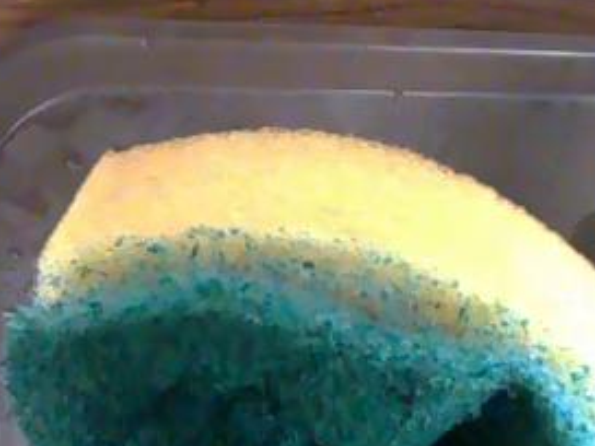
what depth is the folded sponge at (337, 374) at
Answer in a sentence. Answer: The depth at the folded sponge at (337, 374) is 7.0 centimeters.
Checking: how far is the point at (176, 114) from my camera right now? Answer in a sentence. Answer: The z-distance from the camera to the point at (176, 114) is 17.9 centimeters.
